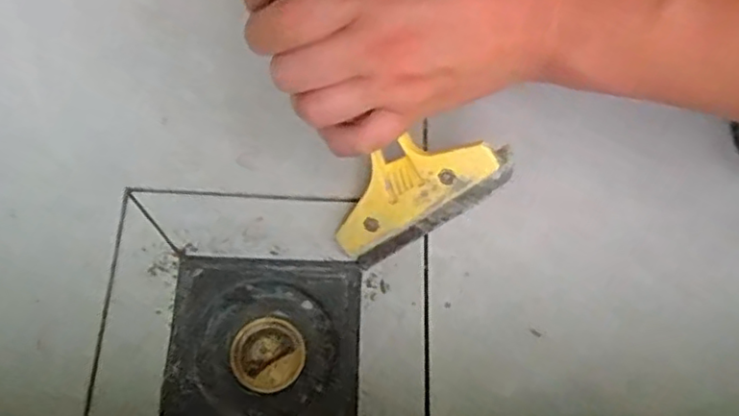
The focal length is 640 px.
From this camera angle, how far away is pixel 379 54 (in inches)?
11.40

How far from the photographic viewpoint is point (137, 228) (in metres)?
0.362

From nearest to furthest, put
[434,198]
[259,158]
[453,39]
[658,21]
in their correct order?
[658,21], [453,39], [434,198], [259,158]

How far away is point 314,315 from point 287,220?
0.057 metres

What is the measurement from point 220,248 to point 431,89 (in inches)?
5.94

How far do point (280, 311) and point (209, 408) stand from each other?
0.066 meters

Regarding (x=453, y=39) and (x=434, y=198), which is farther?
(x=434, y=198)

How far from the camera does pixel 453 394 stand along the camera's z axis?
0.328m

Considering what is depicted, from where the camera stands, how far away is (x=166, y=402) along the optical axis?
1.065 feet

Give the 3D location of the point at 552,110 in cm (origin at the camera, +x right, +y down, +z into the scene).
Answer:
(10.8, -5.8, 39.0)

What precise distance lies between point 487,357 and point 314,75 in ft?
0.559

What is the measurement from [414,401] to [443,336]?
0.037 m

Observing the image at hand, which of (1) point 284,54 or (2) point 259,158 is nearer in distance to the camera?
(1) point 284,54

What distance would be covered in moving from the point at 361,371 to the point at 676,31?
0.212 m

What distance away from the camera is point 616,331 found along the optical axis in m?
0.356

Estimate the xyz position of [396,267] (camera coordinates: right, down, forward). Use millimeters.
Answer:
(15, 33, 356)

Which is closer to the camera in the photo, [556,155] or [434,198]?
[434,198]

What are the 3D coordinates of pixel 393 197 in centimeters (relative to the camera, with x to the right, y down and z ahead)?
(1.2, -0.5, 33.6)

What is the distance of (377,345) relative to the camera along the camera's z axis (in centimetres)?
34.1

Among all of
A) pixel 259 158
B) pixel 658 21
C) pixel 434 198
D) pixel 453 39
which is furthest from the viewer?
pixel 259 158

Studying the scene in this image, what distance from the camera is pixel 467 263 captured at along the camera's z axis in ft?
1.168

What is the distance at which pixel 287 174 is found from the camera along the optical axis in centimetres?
37.1

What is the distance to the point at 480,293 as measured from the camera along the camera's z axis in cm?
35.1
